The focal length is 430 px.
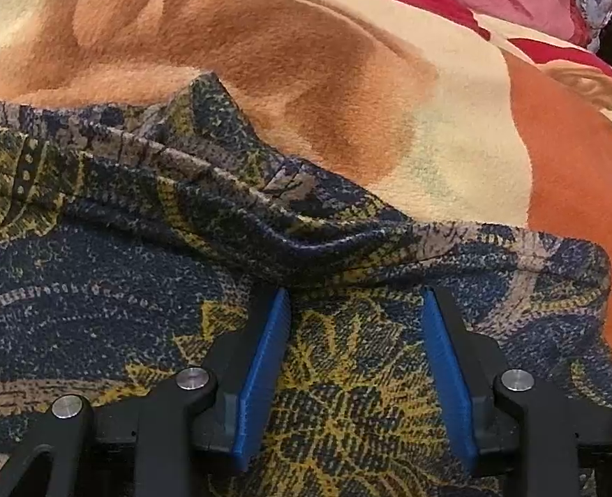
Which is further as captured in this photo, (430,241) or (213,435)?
(430,241)

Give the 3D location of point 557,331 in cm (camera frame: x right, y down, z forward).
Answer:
(7.9, 2.9, 11.8)

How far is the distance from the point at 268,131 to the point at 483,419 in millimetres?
103

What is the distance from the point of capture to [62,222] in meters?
0.105

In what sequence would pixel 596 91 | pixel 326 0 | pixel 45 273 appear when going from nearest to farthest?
1. pixel 45 273
2. pixel 326 0
3. pixel 596 91

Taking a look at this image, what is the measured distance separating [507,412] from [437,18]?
21.0cm

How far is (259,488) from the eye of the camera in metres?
0.088

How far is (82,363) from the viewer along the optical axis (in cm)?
9.1

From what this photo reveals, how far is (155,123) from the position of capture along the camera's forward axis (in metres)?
0.117

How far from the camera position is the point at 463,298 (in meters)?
0.123

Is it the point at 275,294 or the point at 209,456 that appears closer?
the point at 209,456

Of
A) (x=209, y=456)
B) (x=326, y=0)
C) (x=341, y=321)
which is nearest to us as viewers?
(x=209, y=456)

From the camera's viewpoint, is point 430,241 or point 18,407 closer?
point 18,407

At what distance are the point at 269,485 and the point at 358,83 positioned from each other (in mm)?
129

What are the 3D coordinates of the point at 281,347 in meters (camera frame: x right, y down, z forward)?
(-0.007, 0.025, 0.108)

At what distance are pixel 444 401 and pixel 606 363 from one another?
8.1cm

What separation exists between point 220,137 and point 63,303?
64 mm

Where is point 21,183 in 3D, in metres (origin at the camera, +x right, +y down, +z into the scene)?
(-0.080, -0.015, 0.100)

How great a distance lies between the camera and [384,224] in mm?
123

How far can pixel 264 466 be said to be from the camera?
0.093 meters

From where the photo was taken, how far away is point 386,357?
11.6cm

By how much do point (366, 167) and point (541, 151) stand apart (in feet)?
0.353

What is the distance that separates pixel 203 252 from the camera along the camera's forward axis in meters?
0.116
